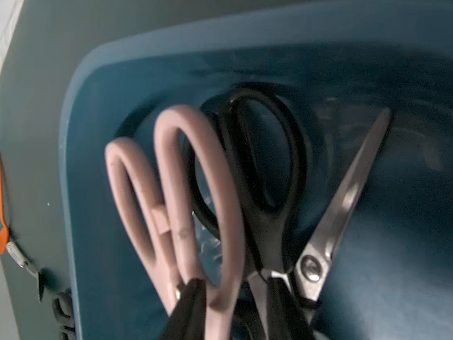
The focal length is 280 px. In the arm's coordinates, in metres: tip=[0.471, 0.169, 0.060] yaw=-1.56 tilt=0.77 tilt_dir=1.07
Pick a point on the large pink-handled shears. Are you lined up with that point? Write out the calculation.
Large pink-handled shears: at (166, 223)
Spot straight below the gripper: (238, 290)
Error right in the image ~ -0.029 m
Error up in the image ~ 0.018 m
Image right, in the arm's axes = (cos(yaw), sin(yaw)) = (cos(-1.56), sin(-1.56)) = (0.011, -1.000)
Image up, in the arm's axes = (-sin(yaw), cos(yaw)) = (1.000, 0.011)
Move = error right * image right + error up * image up = -0.029 * (0.011, -1.000) + 0.018 * (1.000, 0.011) = (0.018, 0.029) m
Target = tip + move = (0.471, 0.169) + (0.018, 0.029) = (0.489, 0.198) m
Length of the move = sqrt(0.018**2 + 0.029**2) = 0.034 m
Lined up (within 0.02 m)? 0.034 >= 0.02, so no
